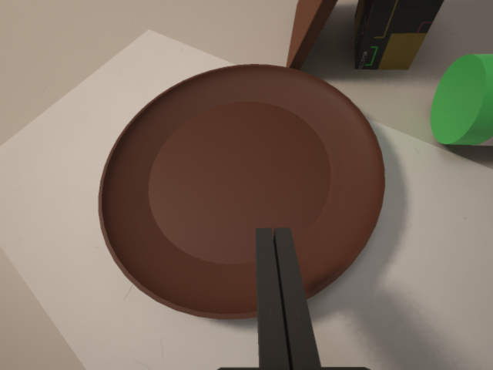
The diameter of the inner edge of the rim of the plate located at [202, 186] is 19.4 centimetres.
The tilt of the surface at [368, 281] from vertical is 90°.
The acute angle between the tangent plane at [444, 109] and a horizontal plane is 90°.
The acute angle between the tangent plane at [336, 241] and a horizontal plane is 25°.
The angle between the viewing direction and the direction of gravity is 28°.
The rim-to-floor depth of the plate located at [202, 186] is 1.4 centimetres.
